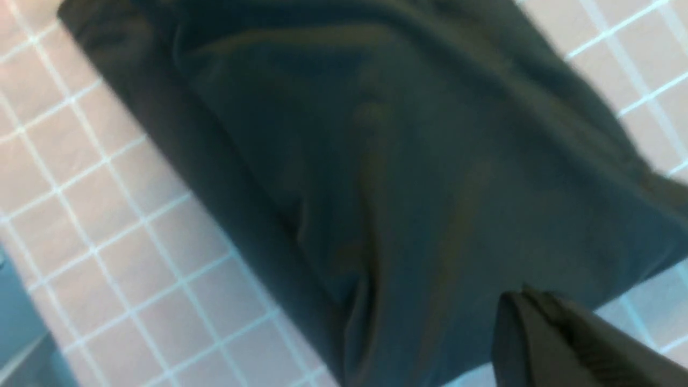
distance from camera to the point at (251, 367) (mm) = 318
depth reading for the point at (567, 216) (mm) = 292
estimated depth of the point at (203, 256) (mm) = 322
